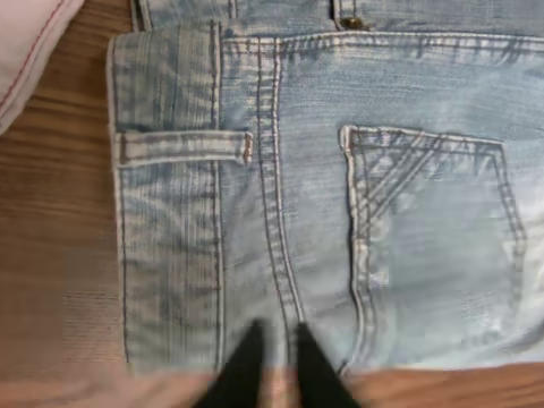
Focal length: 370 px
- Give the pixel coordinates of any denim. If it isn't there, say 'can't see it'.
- (415,194)
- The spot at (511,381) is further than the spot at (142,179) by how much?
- Around 109 mm, I think.
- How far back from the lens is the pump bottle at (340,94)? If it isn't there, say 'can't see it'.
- can't see it
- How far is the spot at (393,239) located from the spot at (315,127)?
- I get 87 mm.
